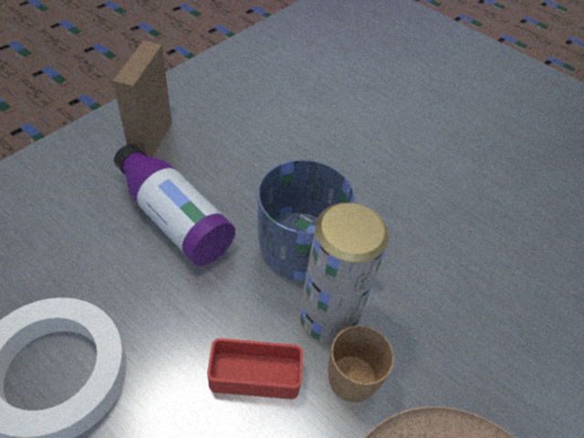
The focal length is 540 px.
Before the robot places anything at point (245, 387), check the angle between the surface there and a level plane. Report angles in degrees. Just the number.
88
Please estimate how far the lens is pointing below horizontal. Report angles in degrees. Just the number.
51
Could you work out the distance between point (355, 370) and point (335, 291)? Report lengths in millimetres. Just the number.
93
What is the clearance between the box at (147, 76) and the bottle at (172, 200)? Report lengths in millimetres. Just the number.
4
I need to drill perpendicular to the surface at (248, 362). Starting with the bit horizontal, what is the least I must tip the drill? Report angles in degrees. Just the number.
90
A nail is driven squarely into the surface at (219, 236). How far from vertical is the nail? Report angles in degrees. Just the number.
90
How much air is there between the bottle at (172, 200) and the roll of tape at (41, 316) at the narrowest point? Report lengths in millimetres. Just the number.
85
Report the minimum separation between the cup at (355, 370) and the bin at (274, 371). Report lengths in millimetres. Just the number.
21
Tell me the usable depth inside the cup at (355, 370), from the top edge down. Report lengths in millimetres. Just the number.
47
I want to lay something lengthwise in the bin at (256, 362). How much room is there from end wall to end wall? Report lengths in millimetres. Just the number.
70
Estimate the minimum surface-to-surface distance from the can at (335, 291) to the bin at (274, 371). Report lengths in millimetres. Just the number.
23
